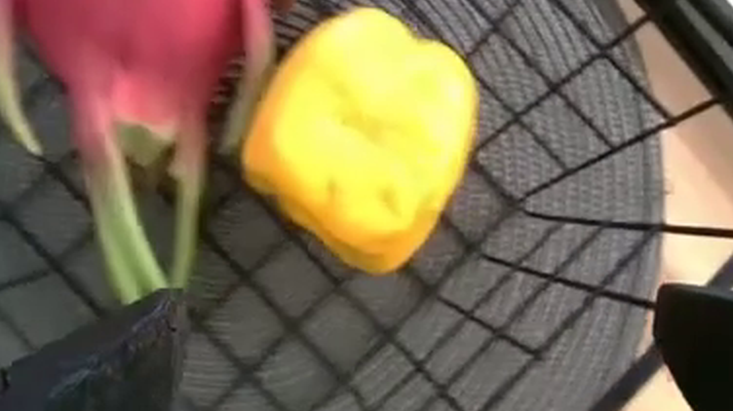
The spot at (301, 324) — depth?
Roughly 26.0 cm from the viewpoint.
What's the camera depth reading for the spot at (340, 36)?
Roughly 20.3 cm from the viewpoint.
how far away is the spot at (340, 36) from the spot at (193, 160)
Approximately 7.0 cm.
